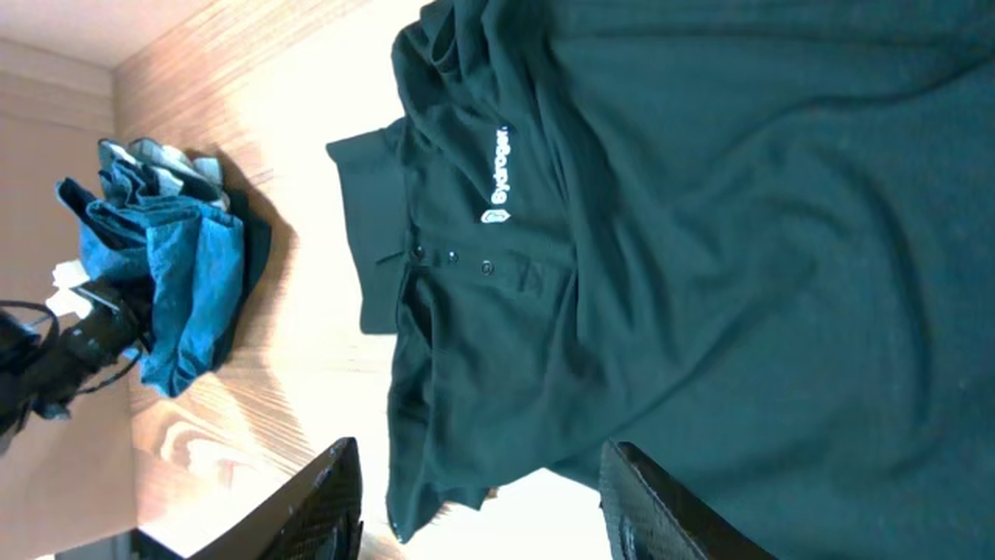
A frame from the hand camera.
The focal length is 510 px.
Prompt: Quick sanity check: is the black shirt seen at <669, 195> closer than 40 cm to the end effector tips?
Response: yes

